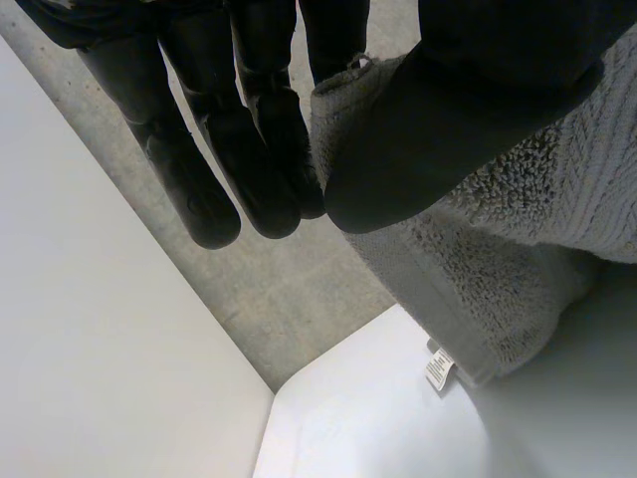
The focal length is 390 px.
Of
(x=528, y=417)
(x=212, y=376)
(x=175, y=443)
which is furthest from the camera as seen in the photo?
(x=212, y=376)

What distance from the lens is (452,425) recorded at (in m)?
0.29

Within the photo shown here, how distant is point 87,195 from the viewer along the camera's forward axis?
0.51 meters

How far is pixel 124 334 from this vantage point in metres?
0.42

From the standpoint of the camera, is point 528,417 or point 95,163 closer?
point 528,417

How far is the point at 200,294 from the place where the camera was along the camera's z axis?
0.63 metres

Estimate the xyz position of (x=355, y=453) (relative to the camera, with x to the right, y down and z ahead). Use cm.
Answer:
(3.2, 18.6, 34.3)

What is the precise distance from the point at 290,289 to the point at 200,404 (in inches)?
8.91

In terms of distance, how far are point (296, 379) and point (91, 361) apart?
0.32 m

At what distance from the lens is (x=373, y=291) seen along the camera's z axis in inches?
24.43

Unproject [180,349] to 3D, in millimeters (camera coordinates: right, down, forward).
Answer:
(-173, 133, 486)

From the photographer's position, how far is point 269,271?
62.2 centimetres

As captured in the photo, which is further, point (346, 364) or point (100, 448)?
point (346, 364)

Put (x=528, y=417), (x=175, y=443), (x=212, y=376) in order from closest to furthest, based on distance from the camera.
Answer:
(x=528, y=417) → (x=175, y=443) → (x=212, y=376)

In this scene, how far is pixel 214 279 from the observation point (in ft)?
2.05

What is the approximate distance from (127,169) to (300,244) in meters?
0.29

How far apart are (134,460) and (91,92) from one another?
532mm

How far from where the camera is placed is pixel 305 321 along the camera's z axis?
2.064ft

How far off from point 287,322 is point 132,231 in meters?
0.27

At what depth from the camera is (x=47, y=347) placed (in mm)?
330

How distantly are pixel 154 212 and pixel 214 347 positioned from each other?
233 millimetres

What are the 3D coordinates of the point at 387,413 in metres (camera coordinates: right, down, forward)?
(0.064, 0.160, 0.364)
